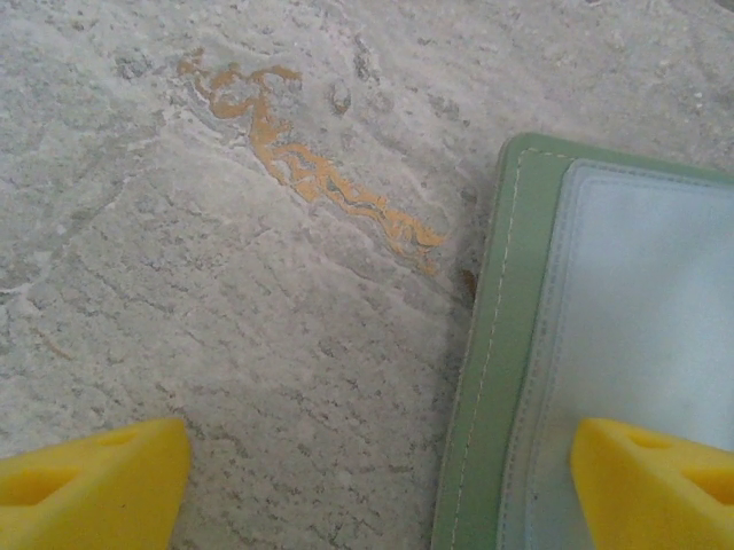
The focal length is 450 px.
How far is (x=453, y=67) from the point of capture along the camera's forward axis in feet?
0.334

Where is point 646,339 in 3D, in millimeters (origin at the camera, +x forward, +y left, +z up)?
(92, -56, -13)

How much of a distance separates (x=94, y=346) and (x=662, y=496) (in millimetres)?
110

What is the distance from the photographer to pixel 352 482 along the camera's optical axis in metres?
0.097

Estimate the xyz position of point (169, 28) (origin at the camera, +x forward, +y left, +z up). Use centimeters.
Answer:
(10.1, 4.6, 5.7)

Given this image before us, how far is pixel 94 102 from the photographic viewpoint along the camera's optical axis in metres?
0.100

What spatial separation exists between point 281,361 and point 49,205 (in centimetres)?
6.2

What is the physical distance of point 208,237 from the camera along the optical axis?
0.326 ft

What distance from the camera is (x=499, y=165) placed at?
3.60 inches

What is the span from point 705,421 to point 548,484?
0.117ft

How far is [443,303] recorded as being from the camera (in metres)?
0.099

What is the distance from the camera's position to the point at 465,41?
10.2 centimetres

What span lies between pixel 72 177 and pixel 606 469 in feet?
0.408

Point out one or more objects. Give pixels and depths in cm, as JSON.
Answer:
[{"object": "bare table", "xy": [229, 229], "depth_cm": 9.9}]

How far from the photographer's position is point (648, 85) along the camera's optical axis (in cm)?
10.2
